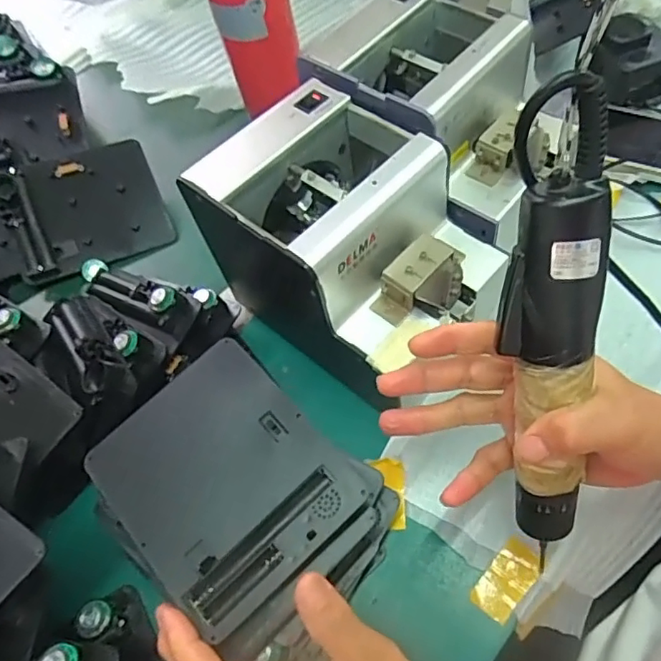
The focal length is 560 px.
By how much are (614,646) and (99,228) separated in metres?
0.570

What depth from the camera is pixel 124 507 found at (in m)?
0.325

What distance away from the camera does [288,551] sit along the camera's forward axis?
11.60 inches

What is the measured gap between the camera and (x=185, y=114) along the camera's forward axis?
0.637 m

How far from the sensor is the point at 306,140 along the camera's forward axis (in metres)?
0.387

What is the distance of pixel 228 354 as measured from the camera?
352mm

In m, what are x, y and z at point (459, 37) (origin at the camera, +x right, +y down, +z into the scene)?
(0.106, -0.233, 0.451)

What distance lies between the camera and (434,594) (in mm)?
351

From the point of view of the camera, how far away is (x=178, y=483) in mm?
324

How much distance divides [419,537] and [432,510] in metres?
0.019

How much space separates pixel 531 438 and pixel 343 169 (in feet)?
0.833

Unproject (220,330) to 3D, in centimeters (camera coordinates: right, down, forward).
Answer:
(-8.4, 0.1, 46.0)

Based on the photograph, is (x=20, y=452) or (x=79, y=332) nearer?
(x=20, y=452)

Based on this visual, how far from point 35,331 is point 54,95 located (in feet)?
0.932

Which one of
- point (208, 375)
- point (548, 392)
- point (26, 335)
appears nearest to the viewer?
point (548, 392)

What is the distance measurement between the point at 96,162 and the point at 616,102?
1.645ft

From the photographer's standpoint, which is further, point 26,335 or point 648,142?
point 648,142

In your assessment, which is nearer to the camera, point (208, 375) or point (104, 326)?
point (208, 375)

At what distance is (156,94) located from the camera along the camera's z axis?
2.093ft

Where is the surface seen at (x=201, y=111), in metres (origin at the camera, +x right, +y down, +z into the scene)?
(-0.133, -0.234, 0.635)

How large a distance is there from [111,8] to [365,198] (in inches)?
24.12

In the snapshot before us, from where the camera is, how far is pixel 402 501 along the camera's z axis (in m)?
0.379

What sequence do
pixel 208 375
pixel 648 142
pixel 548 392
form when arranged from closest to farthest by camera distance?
pixel 548 392 → pixel 208 375 → pixel 648 142
